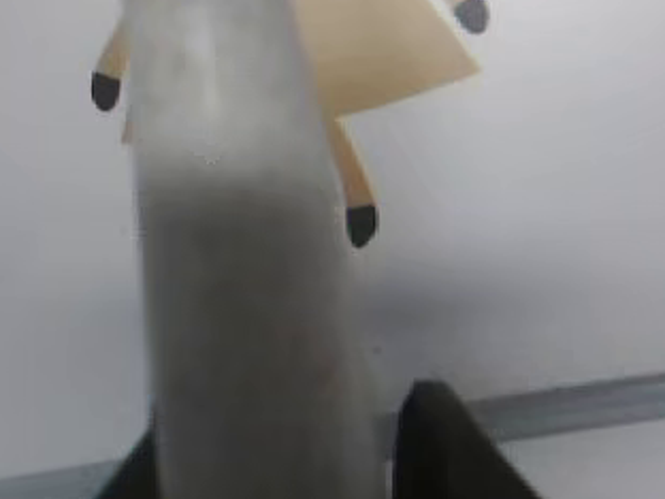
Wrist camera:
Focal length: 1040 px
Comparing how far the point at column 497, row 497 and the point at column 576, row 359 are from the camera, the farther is the point at column 576, row 359.
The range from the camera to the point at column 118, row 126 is 7.0 in.
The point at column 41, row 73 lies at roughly 7.0 in from the camera.
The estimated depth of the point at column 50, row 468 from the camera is 7.6 in.
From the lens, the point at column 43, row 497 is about 7.6 in away.
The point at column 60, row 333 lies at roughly 7.4 in from the camera.
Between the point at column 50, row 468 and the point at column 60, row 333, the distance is 1.0 in.
